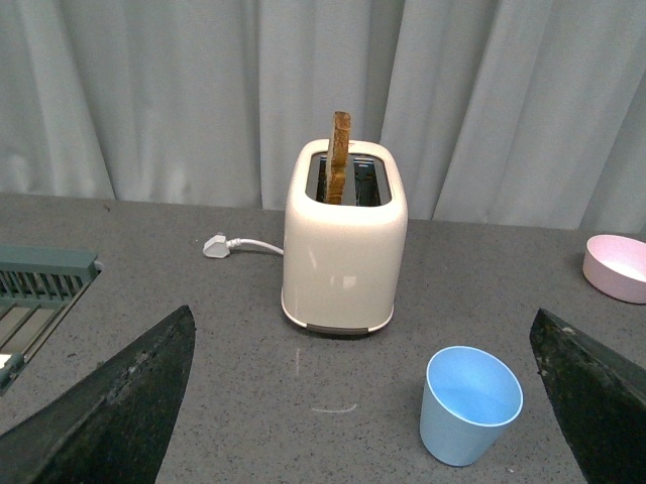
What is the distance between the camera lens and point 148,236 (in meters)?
0.65

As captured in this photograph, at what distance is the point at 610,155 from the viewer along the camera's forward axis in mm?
656

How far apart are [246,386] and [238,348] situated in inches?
2.12

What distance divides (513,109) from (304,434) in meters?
0.54

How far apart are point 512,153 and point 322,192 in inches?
15.00

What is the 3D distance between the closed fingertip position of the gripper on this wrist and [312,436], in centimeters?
31.4

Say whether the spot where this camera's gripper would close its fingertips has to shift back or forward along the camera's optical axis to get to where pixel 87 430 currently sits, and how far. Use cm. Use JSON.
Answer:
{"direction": "back", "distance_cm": 4.0}

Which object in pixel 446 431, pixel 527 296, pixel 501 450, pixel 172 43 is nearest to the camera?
pixel 446 431

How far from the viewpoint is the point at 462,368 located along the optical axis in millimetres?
375

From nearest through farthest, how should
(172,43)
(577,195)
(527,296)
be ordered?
(527,296) < (172,43) < (577,195)

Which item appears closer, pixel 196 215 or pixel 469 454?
pixel 469 454

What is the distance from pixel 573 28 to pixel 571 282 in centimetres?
35.5

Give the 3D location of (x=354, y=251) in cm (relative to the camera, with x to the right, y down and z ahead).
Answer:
(3.3, 0.3, 40.7)

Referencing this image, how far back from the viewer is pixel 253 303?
0.52m

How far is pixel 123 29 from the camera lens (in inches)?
23.38

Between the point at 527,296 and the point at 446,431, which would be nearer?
the point at 446,431

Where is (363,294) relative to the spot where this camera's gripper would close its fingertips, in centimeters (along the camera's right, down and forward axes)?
(3.5, 3.3, 33.7)

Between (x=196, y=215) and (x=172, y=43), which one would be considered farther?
(x=196, y=215)

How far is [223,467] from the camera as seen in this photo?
345 millimetres

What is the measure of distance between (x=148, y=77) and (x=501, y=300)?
2.055ft

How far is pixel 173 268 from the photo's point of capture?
57.8cm

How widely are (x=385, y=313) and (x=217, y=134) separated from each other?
417 mm

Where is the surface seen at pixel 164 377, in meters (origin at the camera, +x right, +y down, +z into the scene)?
(-0.033, 0.027, 0.083)

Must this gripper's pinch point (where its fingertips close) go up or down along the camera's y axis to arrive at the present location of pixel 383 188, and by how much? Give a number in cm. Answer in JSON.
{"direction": "up", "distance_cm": 8.6}

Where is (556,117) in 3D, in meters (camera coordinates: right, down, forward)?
(0.359, -0.200, 0.611)

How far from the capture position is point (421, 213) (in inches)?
28.75

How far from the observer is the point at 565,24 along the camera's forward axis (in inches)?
21.54
